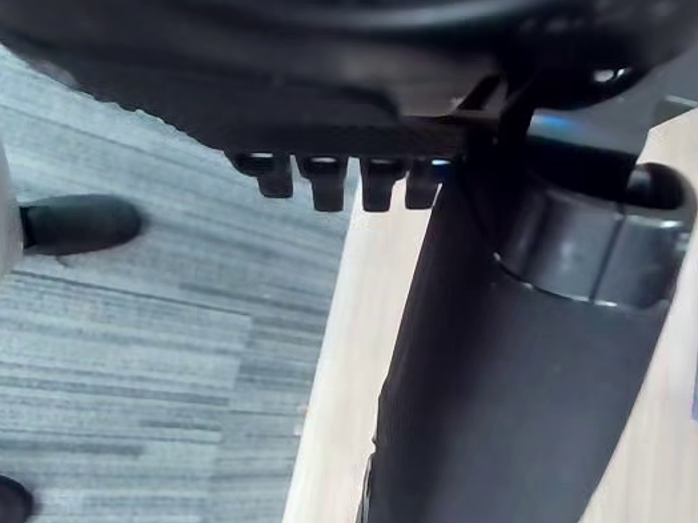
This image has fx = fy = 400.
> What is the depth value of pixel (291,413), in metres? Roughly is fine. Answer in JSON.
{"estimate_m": 0.62}
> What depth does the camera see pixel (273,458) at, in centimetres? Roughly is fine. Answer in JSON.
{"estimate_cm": 61}
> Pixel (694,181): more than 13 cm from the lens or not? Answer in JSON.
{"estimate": true}
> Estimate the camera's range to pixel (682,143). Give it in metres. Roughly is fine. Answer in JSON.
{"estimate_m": 0.28}
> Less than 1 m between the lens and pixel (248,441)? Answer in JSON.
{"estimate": true}
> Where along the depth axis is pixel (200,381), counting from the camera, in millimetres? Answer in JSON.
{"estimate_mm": 580}
